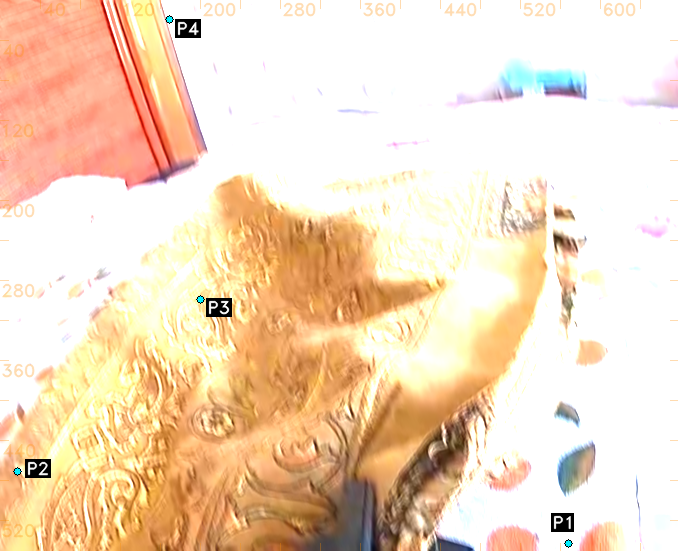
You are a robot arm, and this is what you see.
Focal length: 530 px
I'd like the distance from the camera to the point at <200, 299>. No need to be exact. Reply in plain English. Approximately 26 centimeters.
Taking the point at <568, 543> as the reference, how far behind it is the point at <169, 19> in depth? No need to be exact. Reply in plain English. Something like 195 centimeters.
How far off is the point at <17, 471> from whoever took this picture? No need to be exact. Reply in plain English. Roughly 19 centimeters.
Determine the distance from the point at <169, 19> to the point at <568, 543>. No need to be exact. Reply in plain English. My estimate is 246 centimeters.
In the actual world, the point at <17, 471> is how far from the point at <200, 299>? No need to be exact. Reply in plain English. Best guess: 12 centimeters.
